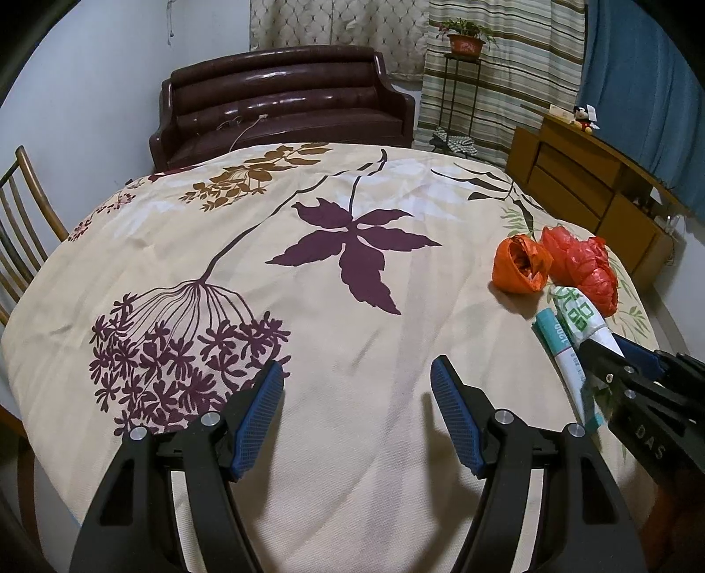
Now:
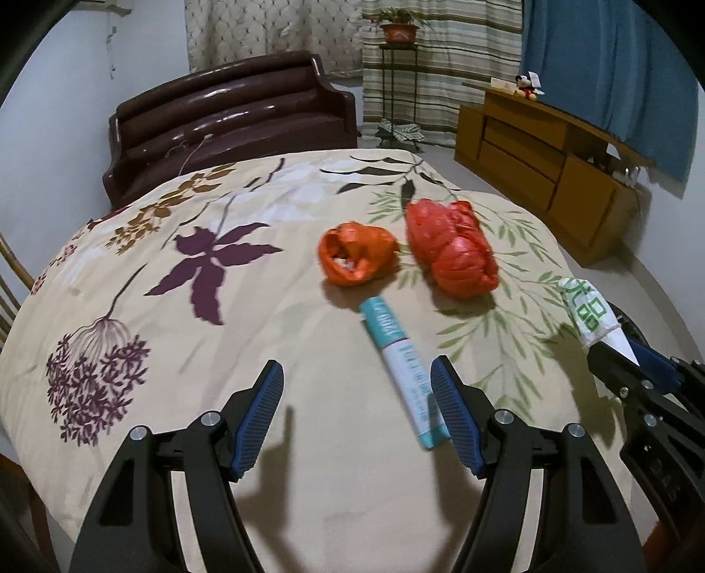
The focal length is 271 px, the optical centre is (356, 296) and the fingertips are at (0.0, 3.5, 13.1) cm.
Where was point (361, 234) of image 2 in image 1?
[538, 249]
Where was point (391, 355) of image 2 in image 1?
[564, 360]
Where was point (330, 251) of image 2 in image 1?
[513, 260]
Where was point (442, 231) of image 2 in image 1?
[588, 260]
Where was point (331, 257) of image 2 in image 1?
[516, 265]
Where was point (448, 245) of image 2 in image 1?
[592, 273]
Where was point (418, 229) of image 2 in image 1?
[561, 253]
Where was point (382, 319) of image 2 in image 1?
[557, 328]
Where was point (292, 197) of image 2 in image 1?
[427, 192]
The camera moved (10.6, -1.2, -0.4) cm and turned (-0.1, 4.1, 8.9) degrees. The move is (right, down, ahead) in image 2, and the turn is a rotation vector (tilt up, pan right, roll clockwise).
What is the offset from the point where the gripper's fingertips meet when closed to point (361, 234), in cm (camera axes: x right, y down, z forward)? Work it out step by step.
Same point in image 1: (538, 249)
Lens distortion: too large to triangulate
Depth ≈ 16.9 cm
Right of the camera = (x − centre x) × depth / focal length = (361 − 356) × 16.9 / 271 = 0.3 cm
Down from the camera = (y − centre y) × depth / focal length = (234 − 296) × 16.9 / 271 = -3.9 cm
Offset = (right, down, depth) − fingertips = (0.3, -3.9, 16.9) − (0.0, 3.5, 13.1) = (0.3, -7.4, 3.8) cm
Between the fingers? no
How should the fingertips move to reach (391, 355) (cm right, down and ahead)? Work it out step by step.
Same point in image 1: (564, 360)
Lens distortion: too large to triangulate
Depth ≈ 14.3 cm
Right of the camera = (x − centre x) × depth / focal length = (391 − 356) × 14.3 / 271 = 1.8 cm
Down from the camera = (y − centre y) × depth / focal length = (355 − 296) × 14.3 / 271 = 3.1 cm
Offset = (right, down, depth) − fingertips = (1.8, 3.1, 14.3) − (0.0, 3.5, 13.1) = (1.8, -0.4, 1.2) cm
Between the fingers? maybe
